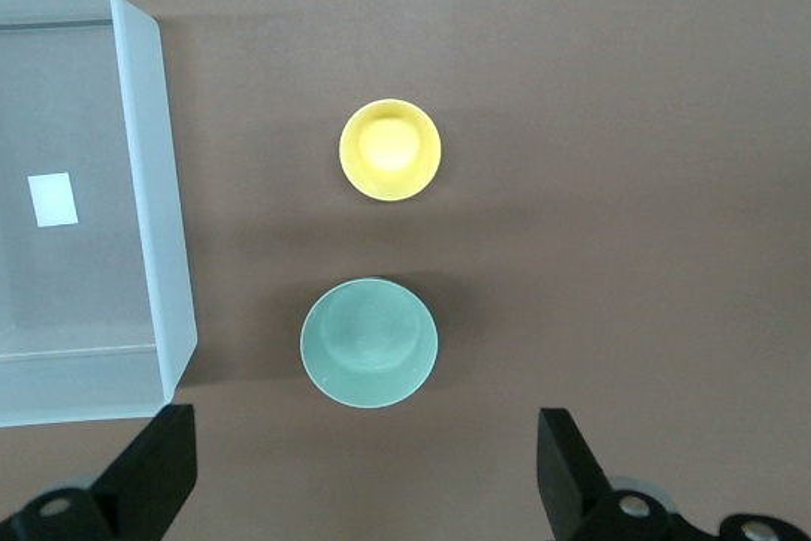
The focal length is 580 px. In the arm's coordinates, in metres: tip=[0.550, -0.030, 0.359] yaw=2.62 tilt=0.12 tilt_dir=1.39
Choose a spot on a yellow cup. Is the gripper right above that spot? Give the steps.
Yellow cup: pixel (390, 145)
Where the gripper would land: (378, 190)
Error right in the image ≈ 0.011 m
Error up in the image ≈ 0.039 m
Image right, in the arm's axes = (cos(yaw), sin(yaw)) = (cos(2.62), sin(2.62)) = (-0.867, 0.498)
Image up, in the arm's axes = (-sin(yaw), cos(yaw)) = (-0.498, -0.867)
Move = error right × image right + error up × image up = 0.011 × (-0.867, 0.498) + 0.039 × (-0.498, -0.867) = (-0.029, -0.028) m
Goal = tip + move = (0.550, -0.030) + (-0.029, -0.028) = (0.521, -0.058) m
Distance to move = √((-0.029)² + (-0.028)²) = 0.040 m
Lined up (within 0.02 m)? 0.040 ≥ 0.02, so no
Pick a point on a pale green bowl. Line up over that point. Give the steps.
Pale green bowl: pixel (369, 337)
Where the gripper would land: (378, 190)
Error right in the image ≈ -0.013 m
Error up in the image ≈ -0.145 m
Image right, in the arm's axes = (cos(yaw), sin(yaw)) = (cos(2.62), sin(2.62)) = (-0.867, 0.498)
Image up, in the arm's axes = (-sin(yaw), cos(yaw)) = (-0.498, -0.867)
Move = error right × image right + error up × image up = -0.013 × (-0.867, 0.498) + (-0.145) × (-0.498, -0.867) = (0.083, 0.119) m
Goal = tip + move = (0.550, -0.030) + (0.083, 0.119) = (0.633, 0.089) m
Distance to move = √(0.083² + 0.119²) = 0.145 m
Lined up to begin with (within 0.02 m)? 0.145 ≥ 0.02, so no
